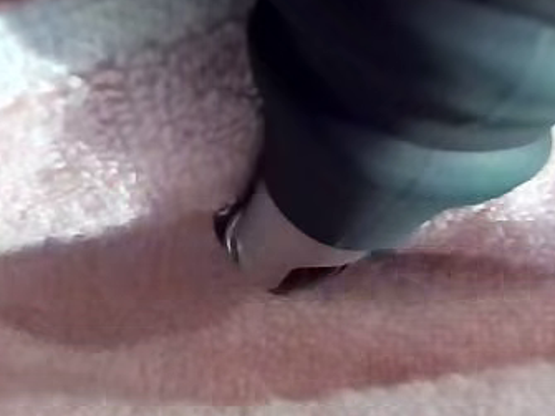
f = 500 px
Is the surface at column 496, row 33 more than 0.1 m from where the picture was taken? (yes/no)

No.

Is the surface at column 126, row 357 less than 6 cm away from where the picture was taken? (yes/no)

No.

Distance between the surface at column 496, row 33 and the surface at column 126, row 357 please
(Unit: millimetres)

About 111 mm, straight-line.

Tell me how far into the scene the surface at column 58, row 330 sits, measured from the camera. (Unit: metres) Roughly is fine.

I'd say 0.13 m.

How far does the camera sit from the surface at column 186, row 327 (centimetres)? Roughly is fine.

Approximately 13 cm.

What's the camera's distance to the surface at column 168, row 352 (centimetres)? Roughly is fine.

It's about 13 cm away.

